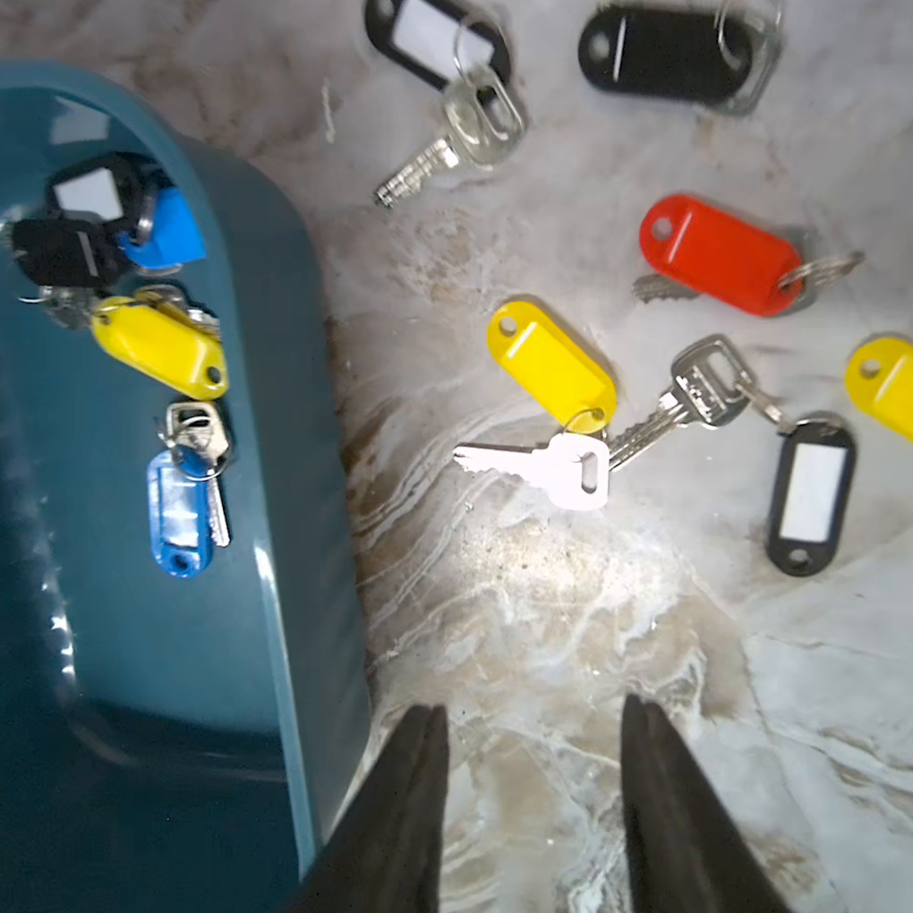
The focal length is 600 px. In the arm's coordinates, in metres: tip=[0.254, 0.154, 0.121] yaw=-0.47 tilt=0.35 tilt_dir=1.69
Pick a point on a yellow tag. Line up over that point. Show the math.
Yellow tag: pixel (157, 344)
Where the gripper would land: (604, 494)
Offset right in the image ≈ -0.154 m
Offset up in the image ≈ 0.044 m
Image right, in the arm's axes = (cos(yaw), sin(yaw)) = (cos(-0.47), sin(-0.47)) = (0.892, -0.453)
Image up, in the arm's axes = (-sin(yaw), cos(yaw)) = (0.453, 0.892)
Move = offset right × image right + offset up × image up = -0.154 × (0.892, -0.453) + 0.044 × (0.453, 0.892) = (-0.117, 0.109) m
New position = tip + move = (0.254, 0.154) + (-0.117, 0.109) = (0.137, 0.263) m
Distance to move = √((-0.117)² + 0.109²) = 0.160 m
Lined up before the move (within 0.02 m)? 0.160 ≥ 0.02, so no
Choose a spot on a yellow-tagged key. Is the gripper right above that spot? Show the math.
Yellow-tagged key: pixel (540, 355)
Where the gripper would land: (604, 494)
Offset right in the image ≈ -0.021 m
Offset up in the image ≈ 0.043 m
Image right, in the arm's axes = (cos(yaw), sin(yaw)) = (cos(-0.47), sin(-0.47)) = (0.892, -0.453)
Image up, in the arm's axes = (-sin(yaw), cos(yaw)) = (0.453, 0.892)
Move = offset right × image right + offset up × image up = -0.021 × (0.892, -0.453) + 0.043 × (0.453, 0.892) = (0.001, 0.048) m
New position = tip + move = (0.254, 0.154) + (0.001, 0.048) = (0.255, 0.202) m
Distance to move = √(0.001² + 0.048²) = 0.048 m
Lined up (within 0.02 m)? 0.048 ≥ 0.02, so no
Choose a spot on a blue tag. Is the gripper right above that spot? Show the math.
Blue tag: pixel (182, 541)
Where the gripper would land: (604, 494)
Offset right in the image ≈ -0.158 m
Offset up in the image ≈ -0.027 m
Image right, in the arm's axes = (cos(yaw), sin(yaw)) = (cos(-0.47), sin(-0.47)) = (0.892, -0.453)
Image up, in the arm's axes = (-sin(yaw), cos(yaw)) = (0.453, 0.892)
Move = offset right × image right + offset up × image up = -0.158 × (0.892, -0.453) + (-0.027) × (0.453, 0.892) = (-0.153, 0.047) m
New position = tip + move = (0.254, 0.154) + (-0.153, 0.047) = (0.101, 0.201) m
Distance to move = √((-0.153)² + 0.047²) = 0.160 m
Lined up (within 0.02 m)? 0.160 ≥ 0.02, so no
